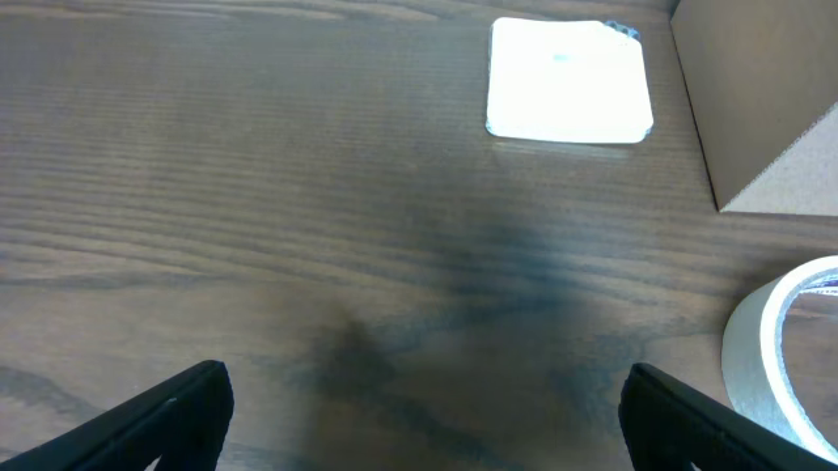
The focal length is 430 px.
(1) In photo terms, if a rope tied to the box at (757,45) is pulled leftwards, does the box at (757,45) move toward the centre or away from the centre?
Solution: Toward the centre
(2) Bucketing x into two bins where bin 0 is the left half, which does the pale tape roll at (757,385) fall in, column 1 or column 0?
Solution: Column 1
